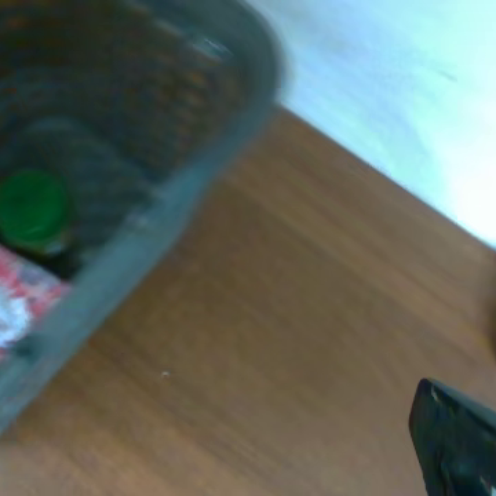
Check whether the end effector's approach axis comes within 5 centimetres of the basket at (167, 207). Yes
Should the TCP slide left or right to align with the green-capped bottle? Going by the photo, left.
How far forward of the tool tip is the basket, along the tool axis? 16.3 centimetres or so.
What forward distance along the gripper's axis separates the fingertips from the green-capped bottle? 32.5 centimetres ahead.
